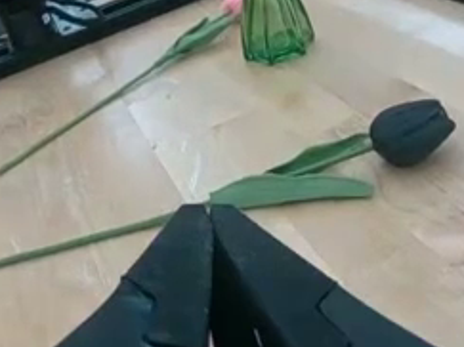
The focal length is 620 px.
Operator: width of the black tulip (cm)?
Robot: 4.4 centimetres
